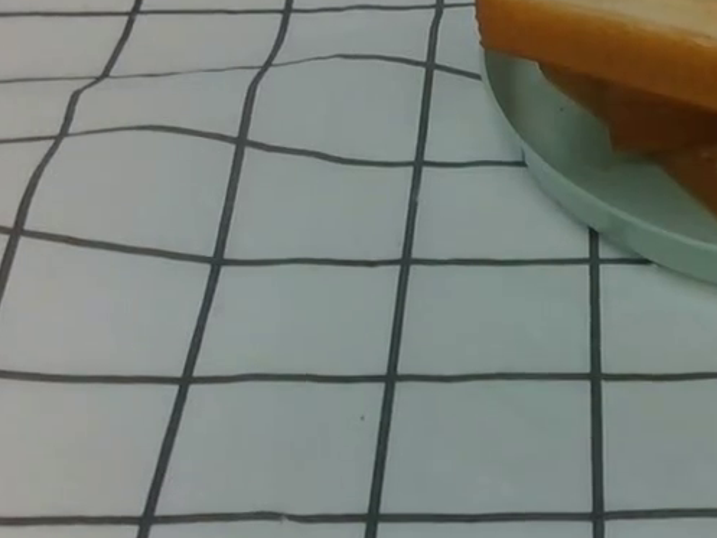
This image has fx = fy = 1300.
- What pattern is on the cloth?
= dark grid lines on white
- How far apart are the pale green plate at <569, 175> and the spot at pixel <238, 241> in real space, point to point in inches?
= 3.5
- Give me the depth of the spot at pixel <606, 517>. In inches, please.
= 10.5
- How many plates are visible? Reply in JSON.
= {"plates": 1}
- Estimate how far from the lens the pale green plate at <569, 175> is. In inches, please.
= 13.6
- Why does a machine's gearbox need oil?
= Oil reduces friction and wear between the gears and helps carry away heat.
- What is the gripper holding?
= No gripper is visible in the photo, and nothing is seen being held.
